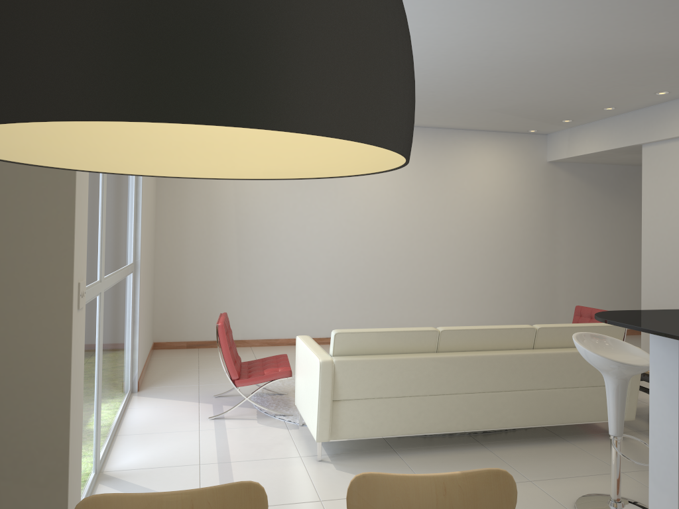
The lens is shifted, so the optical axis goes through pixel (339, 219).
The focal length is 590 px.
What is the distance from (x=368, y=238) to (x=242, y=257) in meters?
1.83

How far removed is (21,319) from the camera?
7.04 ft

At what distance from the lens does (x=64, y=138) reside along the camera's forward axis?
95 centimetres

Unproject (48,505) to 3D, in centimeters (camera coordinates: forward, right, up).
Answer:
(216, -107, -105)

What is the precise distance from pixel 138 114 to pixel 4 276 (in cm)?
195

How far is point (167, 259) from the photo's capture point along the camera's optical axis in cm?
786

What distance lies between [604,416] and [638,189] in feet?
20.1

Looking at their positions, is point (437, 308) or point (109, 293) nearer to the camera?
point (109, 293)

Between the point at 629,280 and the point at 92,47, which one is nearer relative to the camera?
the point at 92,47

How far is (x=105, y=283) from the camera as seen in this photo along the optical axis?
12.9 feet

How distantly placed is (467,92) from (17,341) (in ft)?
18.0

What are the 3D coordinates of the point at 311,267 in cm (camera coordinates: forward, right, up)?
(832, -39, -67)

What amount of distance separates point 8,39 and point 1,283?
1.90 meters

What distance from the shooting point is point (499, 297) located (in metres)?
9.01

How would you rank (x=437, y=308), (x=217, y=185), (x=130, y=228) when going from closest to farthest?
(x=130, y=228) < (x=217, y=185) < (x=437, y=308)

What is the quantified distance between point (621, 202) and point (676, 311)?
704 centimetres

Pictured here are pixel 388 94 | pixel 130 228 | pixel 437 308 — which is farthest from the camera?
pixel 437 308

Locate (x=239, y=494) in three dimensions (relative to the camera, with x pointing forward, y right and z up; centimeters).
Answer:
(165, -28, -77)

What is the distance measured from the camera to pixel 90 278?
3.44 metres

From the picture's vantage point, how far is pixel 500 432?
4764 mm

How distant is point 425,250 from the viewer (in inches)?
344

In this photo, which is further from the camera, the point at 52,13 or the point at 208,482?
the point at 208,482

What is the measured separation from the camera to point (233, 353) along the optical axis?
514cm
